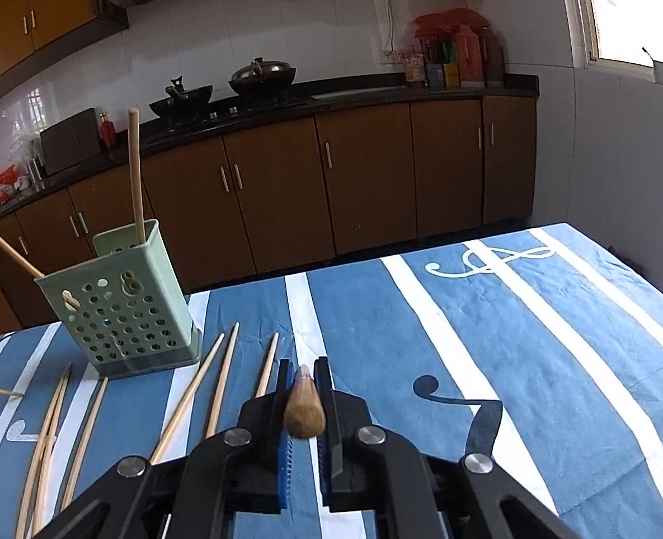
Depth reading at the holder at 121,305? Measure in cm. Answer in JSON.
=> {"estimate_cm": 27}
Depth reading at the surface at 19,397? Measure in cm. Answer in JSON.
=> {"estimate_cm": 28}
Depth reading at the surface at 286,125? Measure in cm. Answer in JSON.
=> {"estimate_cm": 128}
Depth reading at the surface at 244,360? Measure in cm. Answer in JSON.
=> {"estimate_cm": 32}
